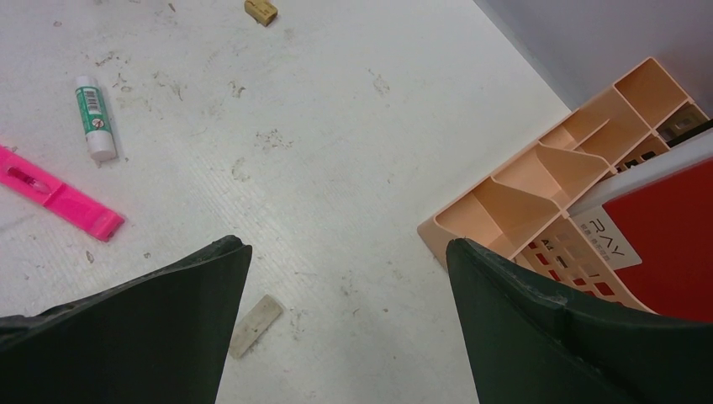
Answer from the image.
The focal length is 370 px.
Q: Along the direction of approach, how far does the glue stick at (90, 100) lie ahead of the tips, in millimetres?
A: 200 mm.
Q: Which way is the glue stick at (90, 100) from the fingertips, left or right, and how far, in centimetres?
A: Left 23.7 cm.
